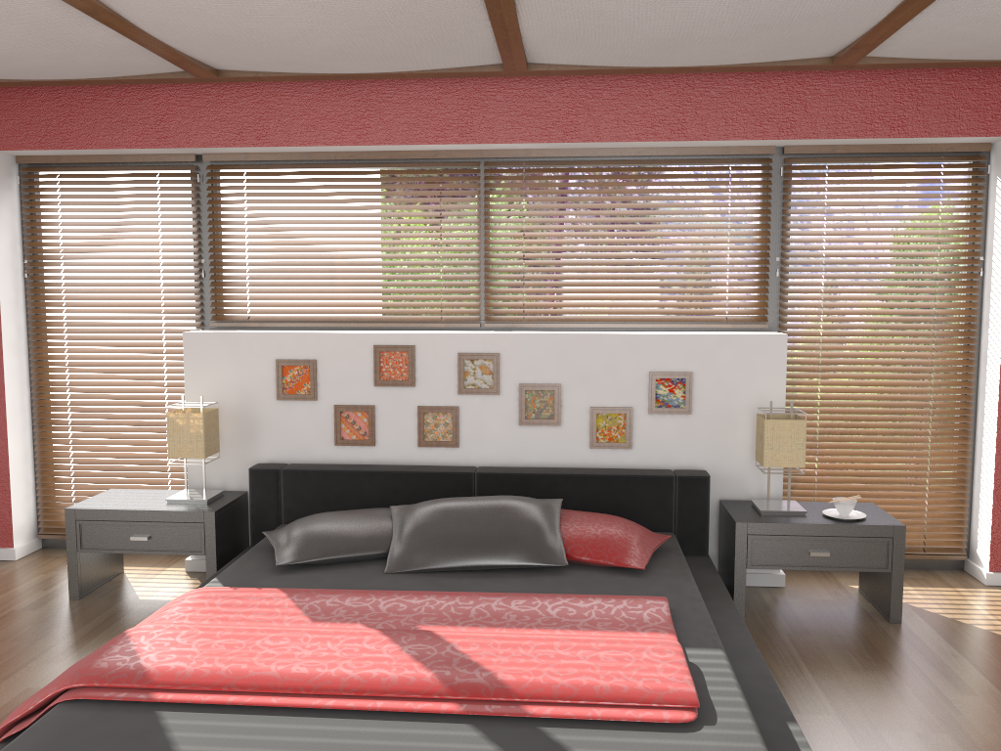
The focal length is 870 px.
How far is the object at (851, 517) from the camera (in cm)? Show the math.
Endpoints: (822, 513), (866, 516)
Actual size ≈ 19.3 cm
Size in the image = √((866 - 822)² + (516 - 513)²) = 44 px
Depth = focal length · actual size / size in the image = 870 · 19.3 / 44 = 381.6 cm
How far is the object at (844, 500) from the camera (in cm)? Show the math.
Endpoints: (831, 500), (859, 498)
Actual size ≈ 11.9 cm
Size in the image = √((859 - 831)² + (500 - 498)²) = 28 px
Depth = focal length · actual size / size in the image = 870 · 11.9 / 28 = 369.8 cm
